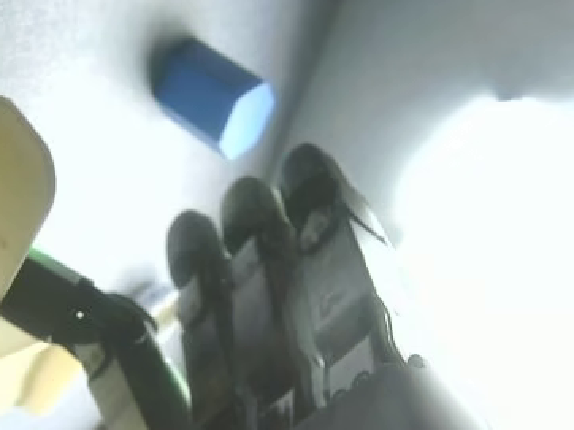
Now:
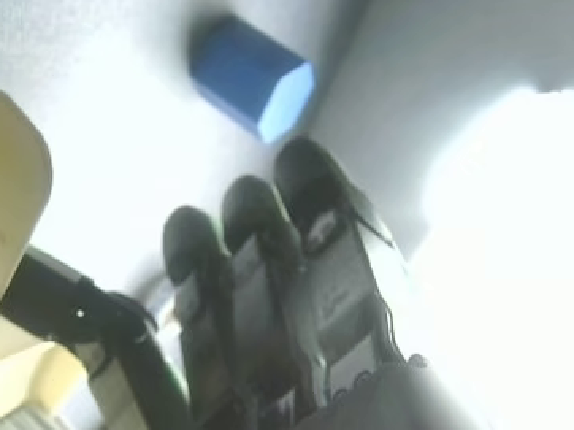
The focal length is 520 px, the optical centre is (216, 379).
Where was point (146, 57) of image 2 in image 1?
[107, 83]
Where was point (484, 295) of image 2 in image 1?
[459, 298]
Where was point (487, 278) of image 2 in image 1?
[461, 281]
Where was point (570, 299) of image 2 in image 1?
[541, 300]
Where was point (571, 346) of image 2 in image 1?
[545, 346]
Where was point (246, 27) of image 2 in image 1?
[206, 49]
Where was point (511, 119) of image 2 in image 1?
[475, 126]
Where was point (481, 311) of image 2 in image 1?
[457, 314]
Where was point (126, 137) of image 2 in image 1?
[92, 158]
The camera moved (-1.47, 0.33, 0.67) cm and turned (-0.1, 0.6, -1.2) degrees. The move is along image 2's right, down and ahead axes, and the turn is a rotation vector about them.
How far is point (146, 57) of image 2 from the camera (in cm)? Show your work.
Same point in image 1: (107, 83)
Lens distortion: small
Corrected for the turn = (107, 83) rotated by (0.1, -0.6, 1.2) degrees = (107, 79)
Parallax in x = 107 - 146 = -39 px
Pixels from centre = 107 - 216 = -109 px
Depth = (focal length · move right - pixels from centre · move ahead) / parallax = (520 · (-1.47) - (-109) · 0.67) / (-39) = (-764.4 - (-73.03)) / (-39) = -691.37 / (-39) = 17.7 cm
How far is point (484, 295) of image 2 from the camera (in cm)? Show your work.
Same point in image 1: (459, 298)
Lens distortion: small
Corrected for the turn = (459, 298) rotated by (0.1, -0.6, 1.2) degrees = (454, 302)
Parallax in x = 454 - 484 = -30 px
Pixels from centre = 454 - 216 = 238 px
Depth = (focal length · move right - pixels from centre · move ahead) / parallax = (520 · (-1.47) - 238 · 0.67) / (-30) = (-764.4 - 159.46) / (-30) = -923.86 / (-30) = 30.8 cm
